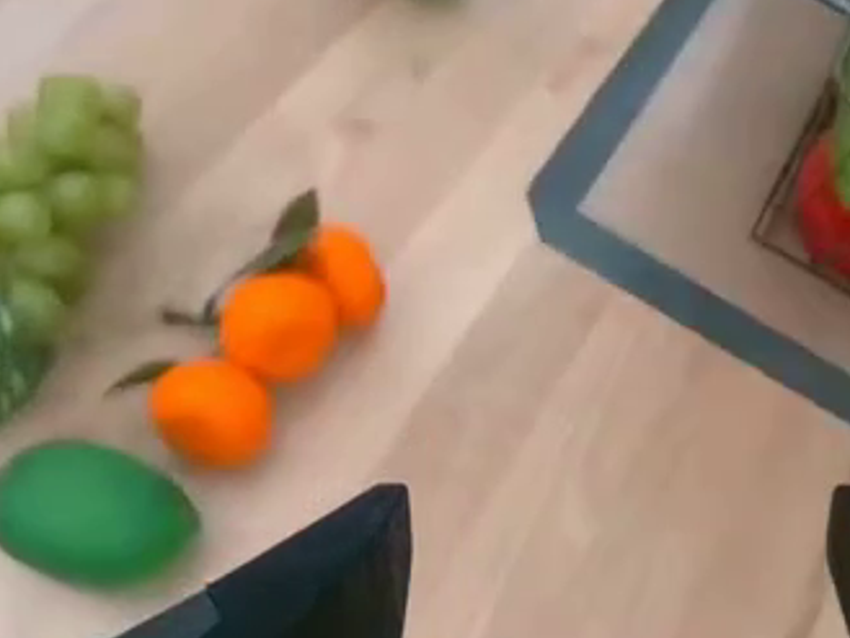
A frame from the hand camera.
The oranges lies roughly 9.0 in from the fingertips.
